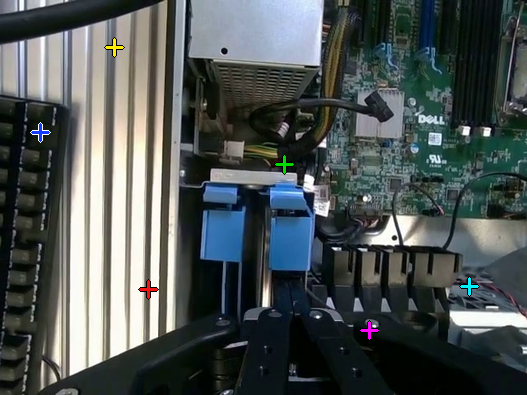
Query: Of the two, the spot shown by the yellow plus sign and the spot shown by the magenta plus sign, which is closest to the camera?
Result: spot shown by the magenta plus sign
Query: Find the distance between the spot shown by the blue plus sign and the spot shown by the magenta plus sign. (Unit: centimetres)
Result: 30.4
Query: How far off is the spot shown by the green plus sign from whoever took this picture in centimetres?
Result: 23.8
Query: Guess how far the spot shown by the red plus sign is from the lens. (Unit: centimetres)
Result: 32.2
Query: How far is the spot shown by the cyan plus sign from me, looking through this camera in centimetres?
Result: 28.0
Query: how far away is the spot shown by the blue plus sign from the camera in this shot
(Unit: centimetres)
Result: 27.7
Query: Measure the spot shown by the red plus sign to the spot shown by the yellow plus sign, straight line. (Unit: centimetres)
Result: 23.5
